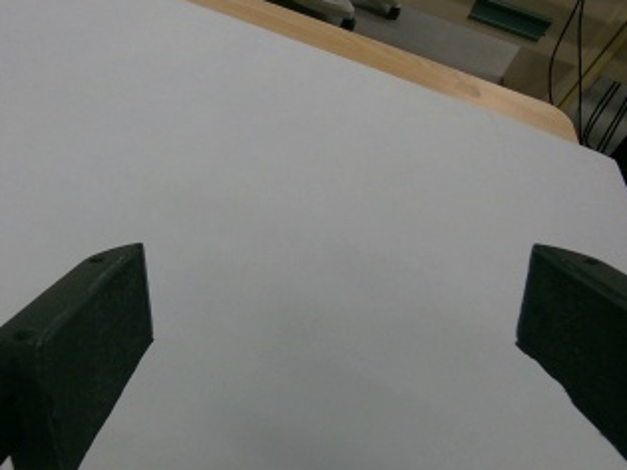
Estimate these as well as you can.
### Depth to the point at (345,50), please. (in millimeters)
Approximately 379 mm.

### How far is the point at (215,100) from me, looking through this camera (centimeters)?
25.7 cm or so.

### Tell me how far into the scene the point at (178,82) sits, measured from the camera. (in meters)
About 0.259 m.

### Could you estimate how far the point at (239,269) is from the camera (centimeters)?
18.5 cm.

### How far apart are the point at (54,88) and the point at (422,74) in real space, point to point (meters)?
approx 0.290 m

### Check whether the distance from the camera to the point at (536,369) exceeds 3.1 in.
yes

